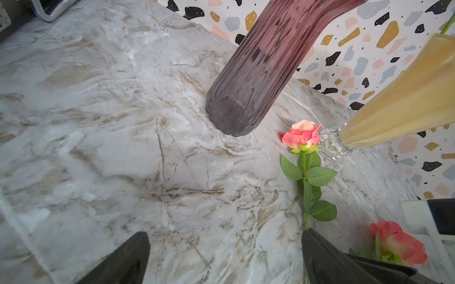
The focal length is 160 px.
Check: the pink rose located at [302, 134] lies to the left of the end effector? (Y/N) N
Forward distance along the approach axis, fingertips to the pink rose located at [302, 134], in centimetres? Around 21.9 centimetres
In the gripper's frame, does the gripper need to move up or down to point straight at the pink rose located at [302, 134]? Down
